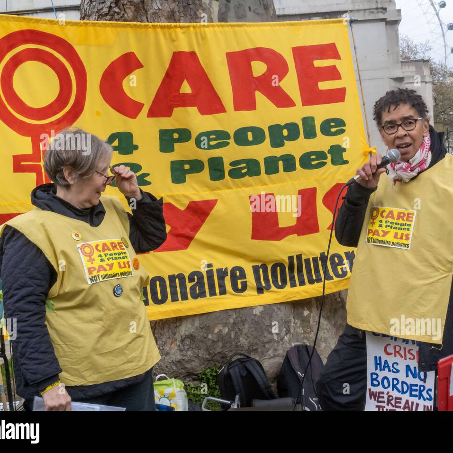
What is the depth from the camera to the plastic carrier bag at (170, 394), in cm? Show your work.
Opposite edges: (174, 378), (174, 410)
Physical size across the view ~ 21.6 cm
Size in pixels = 410 - 378 = 32 px
Focal length ~ 600 px
Distance from the camera = focal length * physical size / size in pixels = 600 * 21.6 / 32 = 405.0 cm
